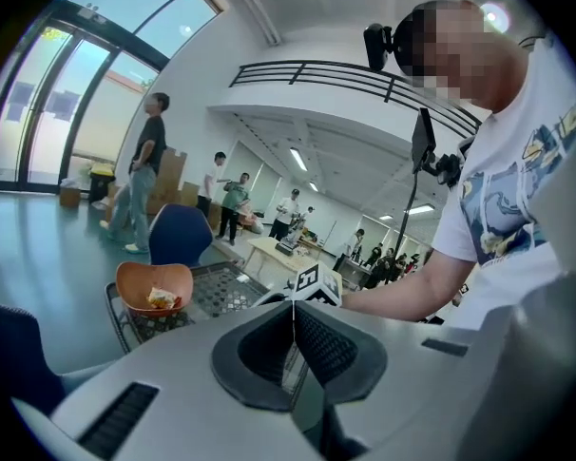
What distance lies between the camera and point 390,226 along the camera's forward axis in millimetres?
4004

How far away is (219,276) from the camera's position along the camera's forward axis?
65.6 cm

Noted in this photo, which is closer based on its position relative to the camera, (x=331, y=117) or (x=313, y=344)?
(x=313, y=344)

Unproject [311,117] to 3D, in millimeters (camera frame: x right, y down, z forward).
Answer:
(328, -1628, 1731)

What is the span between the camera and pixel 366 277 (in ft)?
11.27

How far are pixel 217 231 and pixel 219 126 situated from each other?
2646mm

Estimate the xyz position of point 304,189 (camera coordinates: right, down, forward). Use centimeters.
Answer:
(56.6, -140.1, 476.9)

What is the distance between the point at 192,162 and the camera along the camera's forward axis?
8.737ft

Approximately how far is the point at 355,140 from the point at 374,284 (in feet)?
11.22

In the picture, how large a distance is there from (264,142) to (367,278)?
494.9 centimetres

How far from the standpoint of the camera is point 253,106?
1954 millimetres

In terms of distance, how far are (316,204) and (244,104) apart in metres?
3.50

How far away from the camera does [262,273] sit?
108.99 inches

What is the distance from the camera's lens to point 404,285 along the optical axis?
237 millimetres

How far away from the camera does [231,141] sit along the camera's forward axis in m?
3.27

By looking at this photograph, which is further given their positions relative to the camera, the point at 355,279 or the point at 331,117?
the point at 355,279

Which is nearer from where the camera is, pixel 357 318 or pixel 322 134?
pixel 357 318
